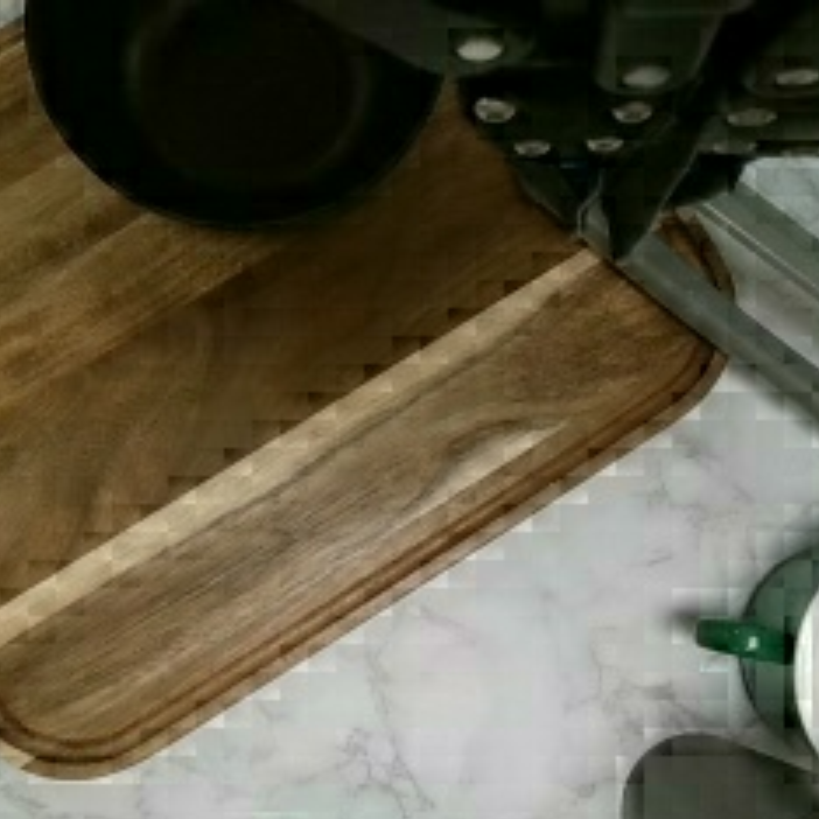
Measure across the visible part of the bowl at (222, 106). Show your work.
Physical size ~ 15.0 cm
Edges: (50, 113), (425, 113)
Size in the image = 425 - 50 = 375 px
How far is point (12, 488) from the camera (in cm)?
48.0
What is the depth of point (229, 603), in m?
0.48
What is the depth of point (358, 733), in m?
0.48
